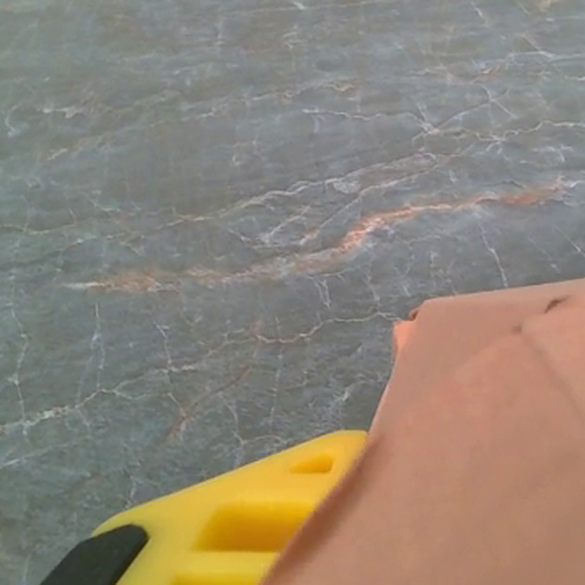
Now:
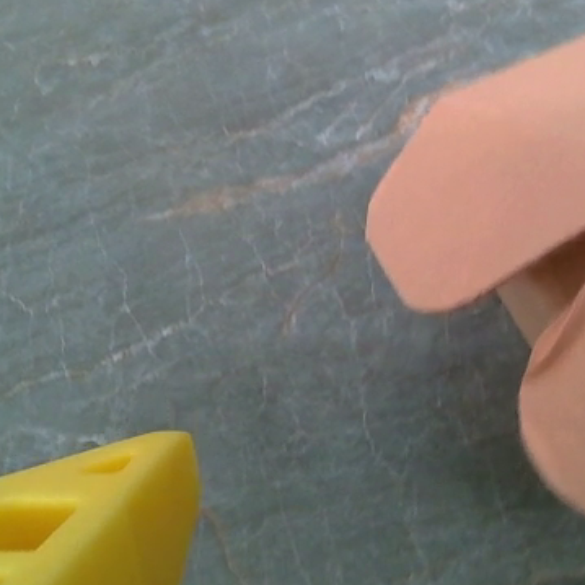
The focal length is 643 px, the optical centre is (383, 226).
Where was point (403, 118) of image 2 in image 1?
[350, 232]
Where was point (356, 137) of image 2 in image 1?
[299, 243]
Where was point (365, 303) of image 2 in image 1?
[261, 425]
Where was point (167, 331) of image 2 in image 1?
[49, 414]
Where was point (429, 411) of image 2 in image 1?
hidden
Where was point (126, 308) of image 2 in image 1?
[15, 379]
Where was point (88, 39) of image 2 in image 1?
[70, 91]
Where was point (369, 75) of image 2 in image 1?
[329, 182]
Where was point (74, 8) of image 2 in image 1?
[67, 58]
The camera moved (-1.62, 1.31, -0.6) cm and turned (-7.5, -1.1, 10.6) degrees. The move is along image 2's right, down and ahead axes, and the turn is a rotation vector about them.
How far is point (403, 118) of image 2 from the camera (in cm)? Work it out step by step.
Match in image 1: (350, 232)
Lens distortion: small
Without the rotation = (350, 232) rotated by (7.5, 1.1, -10.6) degrees = (356, 153)
Shift in x = 356 - 403 = -47 px
Pixels from centre = 356 - 383 = -27 px
Depth = (focal length * move right - pixels from centre * move ahead) / shift = (643 * (-1.62) - (-27) * (-0.6)) / (-47) = (-1041.66 - 16.2) / (-47) = -1057.86 / (-47) = 22.5 cm
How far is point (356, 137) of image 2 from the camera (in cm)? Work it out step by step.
Match in image 1: (299, 243)
Lens distortion: small
Without the rotation = (299, 243) rotated by (7.5, 1.1, -10.6) degrees = (308, 173)
Shift in x = 308 - 356 = -48 px
Pixels from centre = 308 - 383 = -75 px
Depth = (focal length * move right - pixels from centre * move ahead) / shift = (643 * (-1.62) - (-75) * (-0.6)) / (-48) = (-1041.66 - 45) / (-48) = -1086.66 / (-48) = 22.6 cm
